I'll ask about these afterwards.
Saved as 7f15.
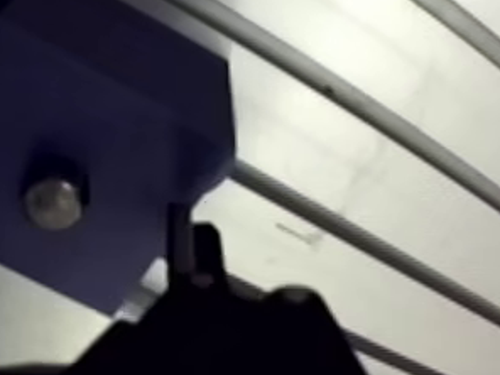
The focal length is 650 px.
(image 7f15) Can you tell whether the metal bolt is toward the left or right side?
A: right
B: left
B
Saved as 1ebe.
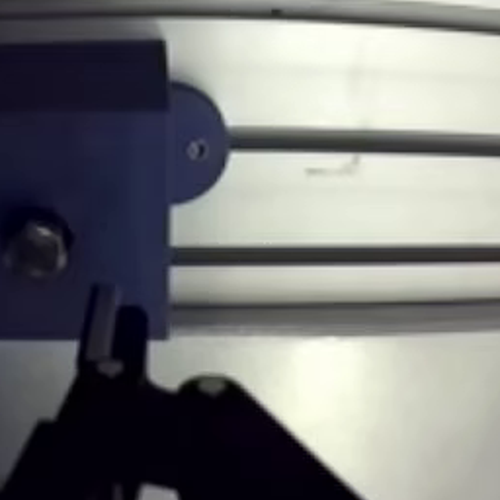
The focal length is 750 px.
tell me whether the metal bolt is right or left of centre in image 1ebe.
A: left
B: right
A
